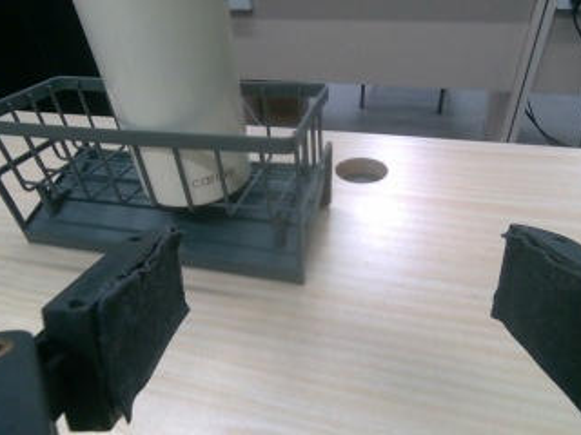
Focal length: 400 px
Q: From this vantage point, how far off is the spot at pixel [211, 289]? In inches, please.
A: 10.5 in.
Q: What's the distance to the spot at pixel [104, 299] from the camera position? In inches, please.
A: 2.6 in.
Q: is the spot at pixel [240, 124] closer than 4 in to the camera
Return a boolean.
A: False
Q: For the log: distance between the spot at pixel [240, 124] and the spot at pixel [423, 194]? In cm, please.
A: 17.5 cm.
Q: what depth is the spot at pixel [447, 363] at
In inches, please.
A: 8.3 in.
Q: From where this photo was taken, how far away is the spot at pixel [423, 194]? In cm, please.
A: 34.1 cm.
